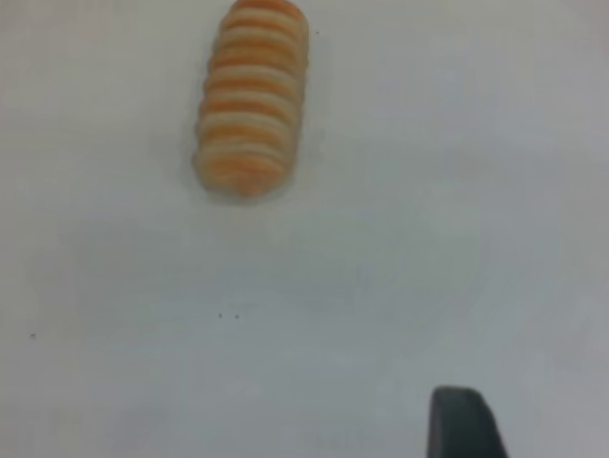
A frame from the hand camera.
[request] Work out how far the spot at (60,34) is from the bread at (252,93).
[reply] roughly 16.8 centimetres
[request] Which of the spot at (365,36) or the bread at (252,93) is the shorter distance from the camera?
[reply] the bread at (252,93)
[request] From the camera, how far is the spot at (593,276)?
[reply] roughly 46.5 centimetres
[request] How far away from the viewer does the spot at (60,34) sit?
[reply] roughly 53.8 centimetres
